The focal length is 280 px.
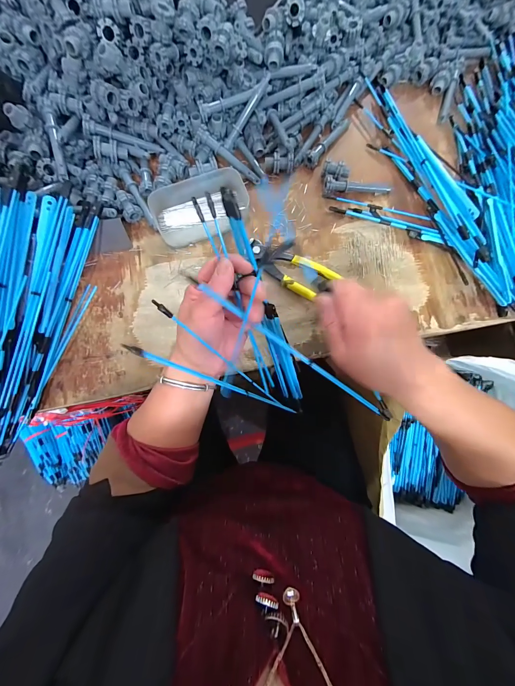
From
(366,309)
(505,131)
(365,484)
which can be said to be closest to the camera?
(366,309)

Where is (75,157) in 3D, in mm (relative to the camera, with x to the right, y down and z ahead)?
(-230, -235, 351)

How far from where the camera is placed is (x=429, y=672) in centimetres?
14.3

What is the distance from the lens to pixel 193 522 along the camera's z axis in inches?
9.94

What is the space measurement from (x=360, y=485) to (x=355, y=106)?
0.611 metres

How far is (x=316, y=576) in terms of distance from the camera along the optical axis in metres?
0.191

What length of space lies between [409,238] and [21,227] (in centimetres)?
46.4

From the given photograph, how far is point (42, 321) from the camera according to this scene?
0.313 meters

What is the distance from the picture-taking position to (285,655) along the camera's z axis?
0.491 ft

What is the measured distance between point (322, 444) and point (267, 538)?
266 millimetres

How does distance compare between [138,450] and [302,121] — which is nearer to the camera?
[138,450]

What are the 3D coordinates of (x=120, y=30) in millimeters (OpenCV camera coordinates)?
(-157, -356, 316)

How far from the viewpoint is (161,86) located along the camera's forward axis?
1.166 feet

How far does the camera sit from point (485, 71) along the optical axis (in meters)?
0.425

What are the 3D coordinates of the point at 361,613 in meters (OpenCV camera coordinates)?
(0.064, 0.167, 0.171)

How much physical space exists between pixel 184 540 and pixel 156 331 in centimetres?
23.0

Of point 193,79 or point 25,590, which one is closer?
point 25,590

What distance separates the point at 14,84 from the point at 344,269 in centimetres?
45.2

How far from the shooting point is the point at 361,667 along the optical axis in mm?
146

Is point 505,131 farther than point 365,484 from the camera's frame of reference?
No

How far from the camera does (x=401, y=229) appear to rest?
1.247ft

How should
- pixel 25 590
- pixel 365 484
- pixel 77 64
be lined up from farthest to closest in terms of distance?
pixel 365 484, pixel 77 64, pixel 25 590

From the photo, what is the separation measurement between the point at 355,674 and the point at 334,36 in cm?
61.8
